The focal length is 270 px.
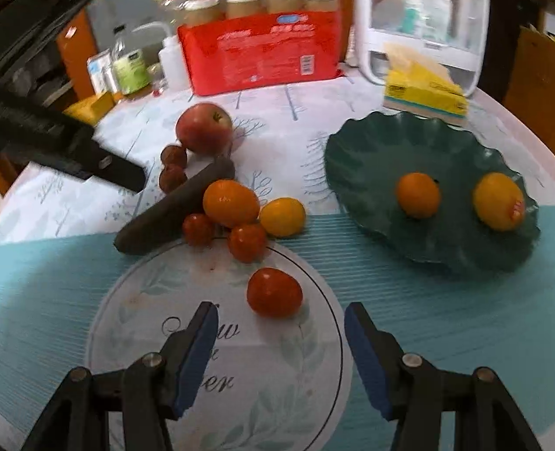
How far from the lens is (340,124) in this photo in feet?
1.106

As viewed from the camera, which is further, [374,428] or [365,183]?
[365,183]

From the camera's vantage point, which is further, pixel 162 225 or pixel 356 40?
pixel 356 40

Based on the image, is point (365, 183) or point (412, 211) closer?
point (412, 211)

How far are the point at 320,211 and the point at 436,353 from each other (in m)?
0.151

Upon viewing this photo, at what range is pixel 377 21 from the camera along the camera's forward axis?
13.94 inches

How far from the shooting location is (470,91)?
39.4cm

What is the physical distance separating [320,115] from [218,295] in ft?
0.941

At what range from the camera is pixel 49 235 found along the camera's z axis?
0.251 metres

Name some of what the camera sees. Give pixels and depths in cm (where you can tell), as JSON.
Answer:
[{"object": "small yellow fruit", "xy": [282, 216], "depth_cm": 20.0}, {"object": "white appliance", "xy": [420, 14]}, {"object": "dark green scalloped plate", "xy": [368, 141], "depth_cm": 28.4}, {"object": "orange fruit", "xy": [418, 195], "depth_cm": 19.0}]

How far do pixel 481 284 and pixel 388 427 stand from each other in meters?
0.135

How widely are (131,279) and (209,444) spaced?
14.6 cm

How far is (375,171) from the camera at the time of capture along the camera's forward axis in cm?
25.8

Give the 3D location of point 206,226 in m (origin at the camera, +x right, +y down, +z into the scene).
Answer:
(-0.057, 0.000, 0.208)

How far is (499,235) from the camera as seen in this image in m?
0.186

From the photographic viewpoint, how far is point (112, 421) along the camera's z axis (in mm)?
123

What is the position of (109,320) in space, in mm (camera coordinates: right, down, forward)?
(-137, 75, 177)

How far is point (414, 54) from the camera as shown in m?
0.341
